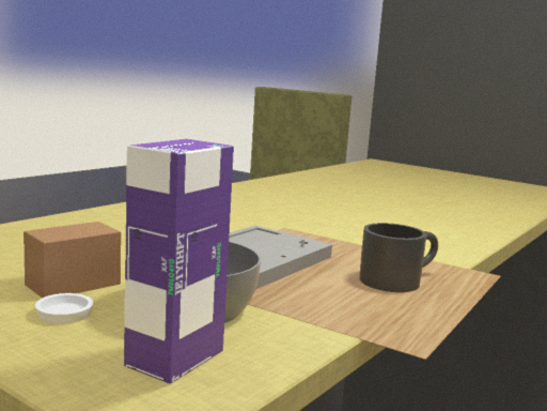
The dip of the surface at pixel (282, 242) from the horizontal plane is 0 deg.
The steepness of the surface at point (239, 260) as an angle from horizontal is 84 deg.
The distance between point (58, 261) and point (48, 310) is 0.05 meters.
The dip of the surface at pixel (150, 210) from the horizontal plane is 90 deg.
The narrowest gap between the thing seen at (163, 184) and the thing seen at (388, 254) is 0.23 meters.
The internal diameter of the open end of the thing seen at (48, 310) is 0.04 meters.
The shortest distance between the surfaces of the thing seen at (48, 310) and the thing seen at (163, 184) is 0.09 meters.
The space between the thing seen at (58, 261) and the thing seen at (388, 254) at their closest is 0.27 meters.
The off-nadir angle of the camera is 77 deg.
